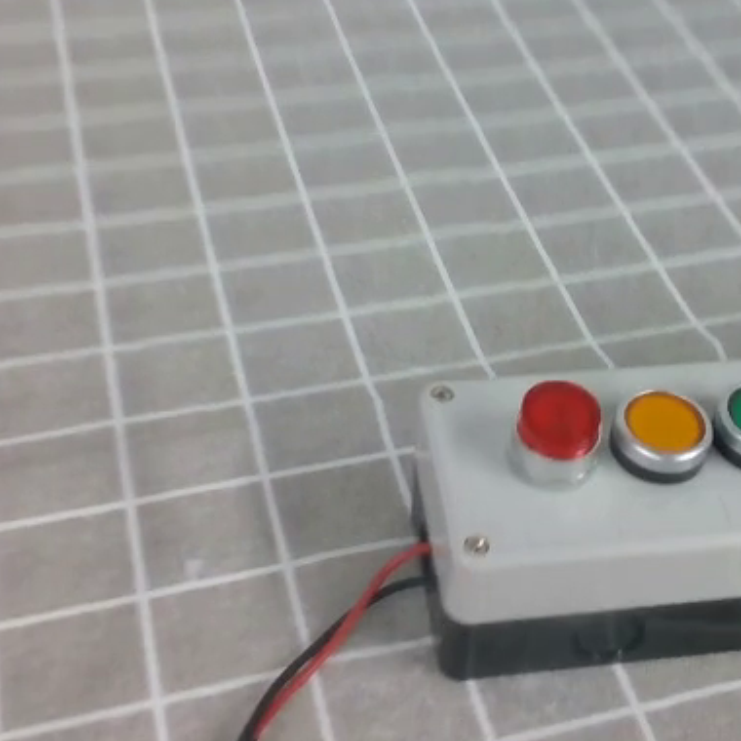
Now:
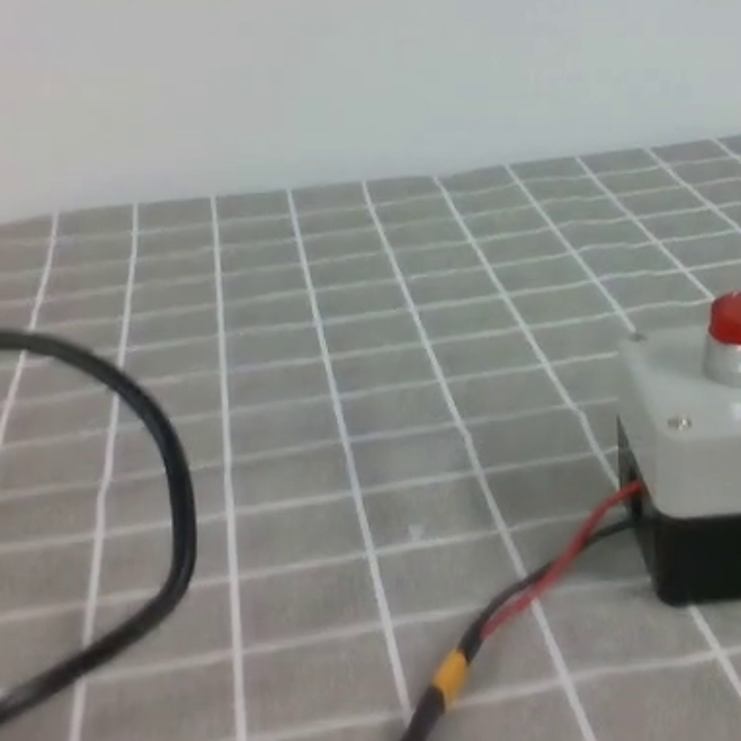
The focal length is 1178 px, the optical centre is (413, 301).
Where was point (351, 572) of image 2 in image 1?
[121, 624]
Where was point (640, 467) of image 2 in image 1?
[433, 549]
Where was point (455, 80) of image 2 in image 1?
out of view
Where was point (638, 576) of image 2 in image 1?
[422, 636]
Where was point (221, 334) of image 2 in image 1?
out of view
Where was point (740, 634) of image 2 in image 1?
[516, 720]
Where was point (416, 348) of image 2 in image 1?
[202, 275]
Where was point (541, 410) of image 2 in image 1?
[335, 386]
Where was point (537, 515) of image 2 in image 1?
[323, 546]
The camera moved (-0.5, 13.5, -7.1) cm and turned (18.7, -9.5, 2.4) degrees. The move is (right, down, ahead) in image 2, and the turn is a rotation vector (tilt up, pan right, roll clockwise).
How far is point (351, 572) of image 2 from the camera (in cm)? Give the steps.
Same point in image 1: (121, 624)
Lens distortion: small
Without the rotation = (121, 624) rotated by (-18.7, 9.5, -2.4) degrees = (318, 1090)
Parallax in y = 1090 - 572 = 518 px
Pixels from centre = 1090 - 301 = 789 px
Depth = (focal length * move down - pixels from centre * move ahead) / parallax = (1178 * 13.5 - 789 * (-7.1)) / 518 = (15903 - (-5601.9)) / 518 = 21504.9 / 518 = 41.5 cm
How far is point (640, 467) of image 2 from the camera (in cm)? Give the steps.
Same point in image 1: (433, 549)
Lens distortion: small
Without the rotation = (433, 549) rotated by (-18.7, 9.5, -2.4) degrees = (670, 1002)
Parallax in y = 1002 - 467 = 535 px
Pixels from centre = 1002 - 301 = 701 px
Depth = (focal length * move down - pixels from centre * move ahead) / parallax = (1178 * 13.5 - 701 * (-7.1)) / 535 = (15903 - (-4977.1)) / 535 = 20880.1 / 535 = 39.0 cm
